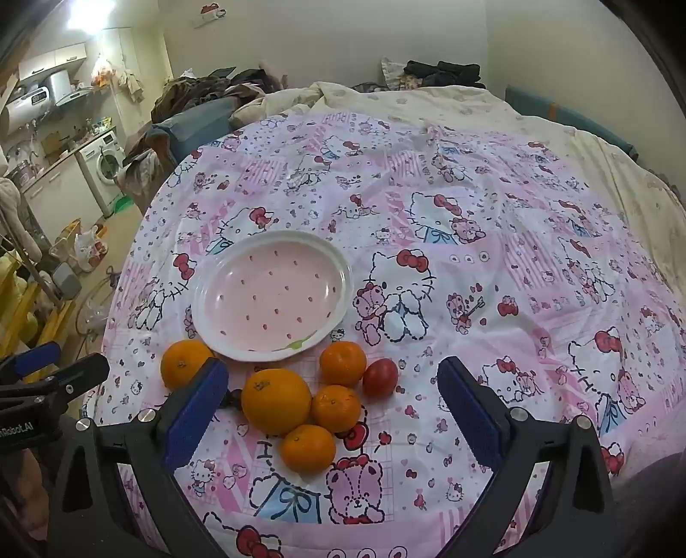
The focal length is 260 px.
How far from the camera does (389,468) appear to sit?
0.548 ft

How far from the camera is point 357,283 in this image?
32.2cm

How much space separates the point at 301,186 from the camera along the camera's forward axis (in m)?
0.494

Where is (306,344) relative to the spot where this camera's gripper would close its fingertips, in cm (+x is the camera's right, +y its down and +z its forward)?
(-2.6, 1.9, 12.1)

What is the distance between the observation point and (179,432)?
63 mm

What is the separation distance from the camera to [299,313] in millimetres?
306

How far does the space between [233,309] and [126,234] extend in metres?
1.878

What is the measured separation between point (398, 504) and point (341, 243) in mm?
323

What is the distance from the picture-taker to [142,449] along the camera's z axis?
0.156 ft

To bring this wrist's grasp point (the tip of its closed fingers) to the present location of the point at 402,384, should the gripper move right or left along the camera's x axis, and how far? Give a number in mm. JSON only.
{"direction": "right", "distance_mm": 64}

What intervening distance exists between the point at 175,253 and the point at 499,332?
449mm

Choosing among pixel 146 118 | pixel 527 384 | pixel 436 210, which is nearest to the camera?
pixel 527 384

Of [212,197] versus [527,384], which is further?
[212,197]

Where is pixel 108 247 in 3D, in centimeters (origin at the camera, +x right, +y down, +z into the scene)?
(-165.6, -29.0, 142.3)

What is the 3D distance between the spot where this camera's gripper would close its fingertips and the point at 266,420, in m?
0.106

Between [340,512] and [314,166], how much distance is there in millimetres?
556

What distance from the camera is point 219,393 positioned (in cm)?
9.8

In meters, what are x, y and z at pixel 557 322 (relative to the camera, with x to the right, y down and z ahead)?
(0.271, 0.043, 0.231)

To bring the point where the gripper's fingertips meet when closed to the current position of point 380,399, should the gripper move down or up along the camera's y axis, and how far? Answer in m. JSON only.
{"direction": "down", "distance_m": 0.066}

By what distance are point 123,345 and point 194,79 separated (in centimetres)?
98.4

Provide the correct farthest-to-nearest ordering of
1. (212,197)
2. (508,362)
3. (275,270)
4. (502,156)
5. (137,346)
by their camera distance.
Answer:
(502,156) → (212,197) → (275,270) → (137,346) → (508,362)

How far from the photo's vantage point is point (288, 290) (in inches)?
12.97

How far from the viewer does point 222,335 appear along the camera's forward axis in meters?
0.276

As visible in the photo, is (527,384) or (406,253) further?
(406,253)

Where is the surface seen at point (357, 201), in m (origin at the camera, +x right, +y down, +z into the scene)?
(0.042, -0.144, 0.431)

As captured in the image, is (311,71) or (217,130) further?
(311,71)

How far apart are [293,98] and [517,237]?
925 mm
